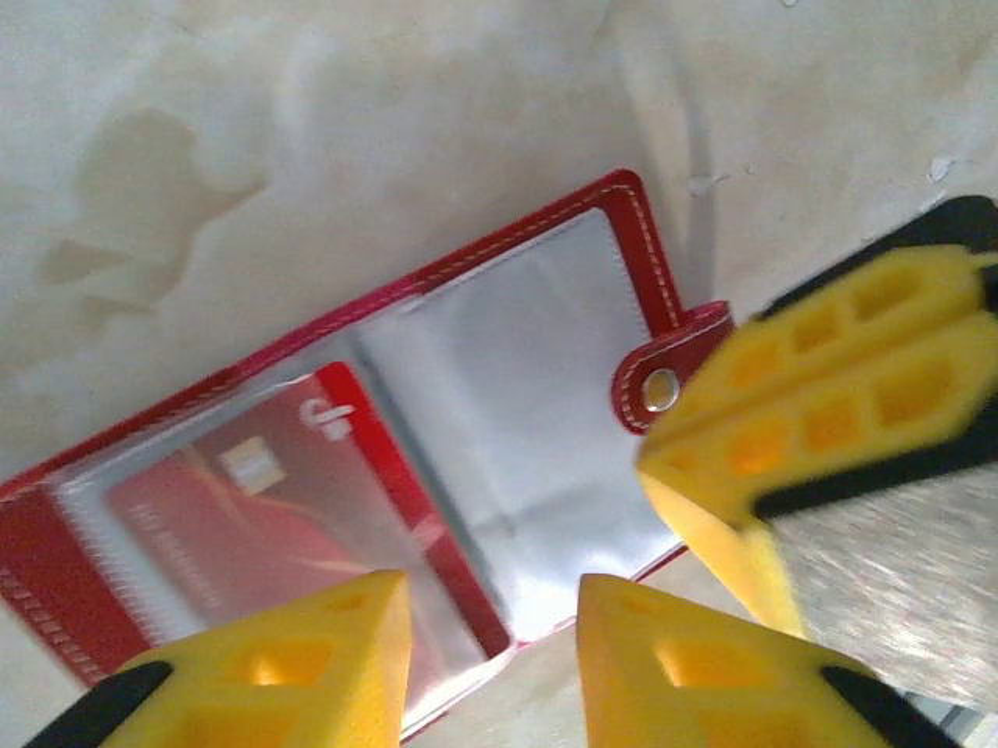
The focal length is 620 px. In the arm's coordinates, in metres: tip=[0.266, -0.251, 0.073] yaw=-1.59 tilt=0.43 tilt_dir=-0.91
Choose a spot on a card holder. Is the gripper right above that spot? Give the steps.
Card holder: at (499, 391)
Where the gripper would land: (421, 491)
Gap right in the picture ≈ 0.022 m
Gap up in the picture ≈ 0.020 m
Picture right, in the arm's axes = (cos(yaw), sin(yaw)) = (cos(-1.59), sin(-1.59)) = (-0.019, -1.000)
Picture up, in the arm's axes = (-sin(yaw), cos(yaw)) = (1.000, -0.019)
Move = gap right × picture right + gap up × picture up = 0.022 × (-0.019, -1.000) + 0.020 × (1.000, -0.019) = (0.020, -0.022) m
Goal = tip + move = (0.266, -0.251) + (0.020, -0.022) = (0.286, -0.273) m
Length of the move = √(0.020² + (-0.022)²) = 0.030 m
Lined up (within 0.02 m)? 0.030 ≥ 0.02, so no
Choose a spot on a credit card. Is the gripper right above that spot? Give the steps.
Credit card: at (251, 499)
Where the gripper would land: (421, 491)
Gap right in the picture ≈ -0.036 m
Gap up in the picture ≈ 0.002 m
Picture right, in the arm's axes = (cos(yaw), sin(yaw)) = (cos(-1.59), sin(-1.59)) = (-0.019, -1.000)
Picture up, in the arm's axes = (-sin(yaw), cos(yaw)) = (1.000, -0.019)
Move = gap right × picture right + gap up × picture up = -0.036 × (-0.019, -1.000) + 0.002 × (1.000, -0.019) = (0.003, 0.036) m
Goal = tip + move = (0.266, -0.251) + (0.003, 0.036) = (0.269, -0.215) m
Length of the move = √(0.003² + 0.036²) = 0.036 m
Lined up (within 0.02 m)? 0.036 ≥ 0.02, so no
